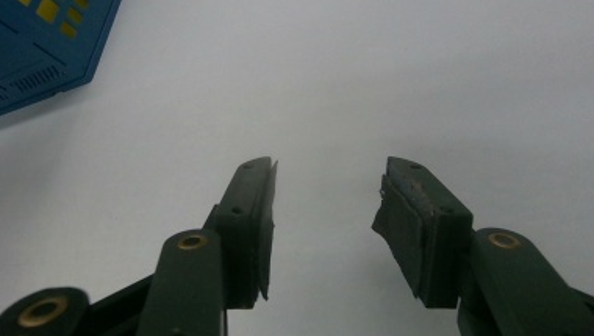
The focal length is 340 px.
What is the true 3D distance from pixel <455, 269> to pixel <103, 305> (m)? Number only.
0.070

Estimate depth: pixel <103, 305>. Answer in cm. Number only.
6.1

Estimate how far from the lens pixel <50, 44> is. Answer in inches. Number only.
10.3

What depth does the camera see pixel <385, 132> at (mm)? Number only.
156

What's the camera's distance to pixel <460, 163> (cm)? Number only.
13.7

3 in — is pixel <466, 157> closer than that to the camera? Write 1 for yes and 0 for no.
0

